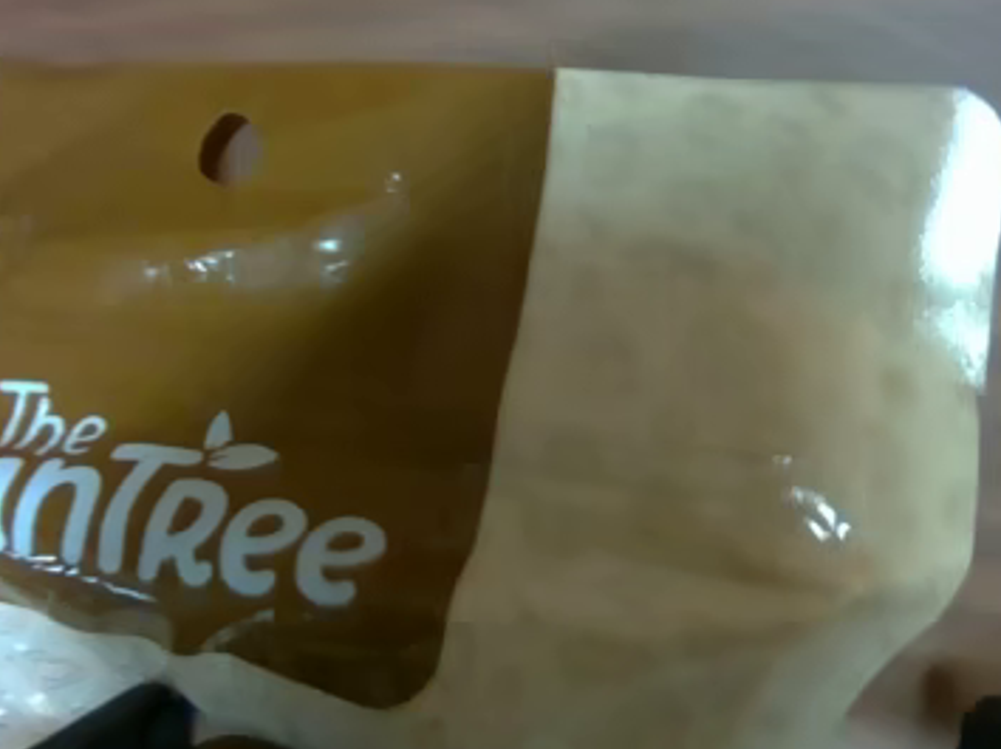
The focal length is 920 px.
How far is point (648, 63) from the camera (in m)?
0.100
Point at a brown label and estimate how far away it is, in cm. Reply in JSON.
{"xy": [159, 445], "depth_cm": 10.9}
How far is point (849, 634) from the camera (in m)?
0.103
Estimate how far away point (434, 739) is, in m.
0.104
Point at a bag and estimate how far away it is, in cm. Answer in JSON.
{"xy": [374, 397], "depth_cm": 10.7}
